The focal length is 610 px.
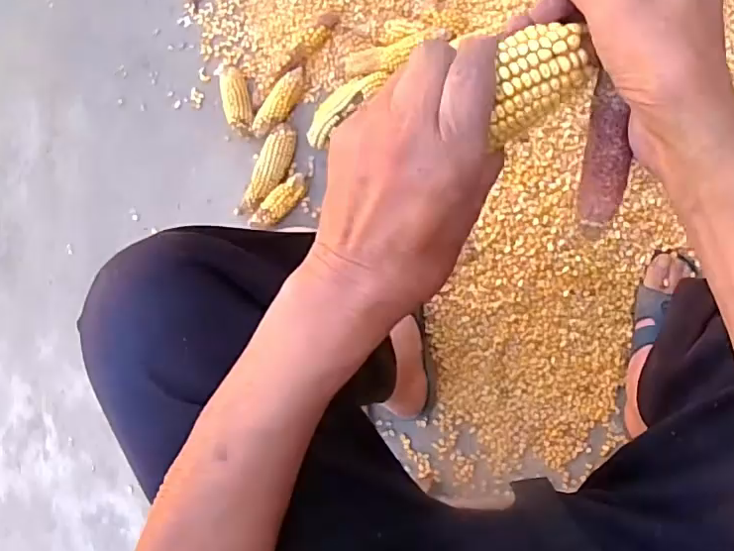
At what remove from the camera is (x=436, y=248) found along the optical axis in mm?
268

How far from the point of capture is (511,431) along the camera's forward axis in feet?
2.51

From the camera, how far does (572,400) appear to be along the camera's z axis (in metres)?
0.74

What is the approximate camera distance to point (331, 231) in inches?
11.27

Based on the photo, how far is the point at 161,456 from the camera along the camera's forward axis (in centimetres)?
33.8

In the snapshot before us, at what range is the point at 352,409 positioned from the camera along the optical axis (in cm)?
46.1

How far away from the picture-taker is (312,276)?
0.29m

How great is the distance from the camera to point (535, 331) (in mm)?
742

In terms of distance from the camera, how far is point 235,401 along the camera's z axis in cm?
29.5
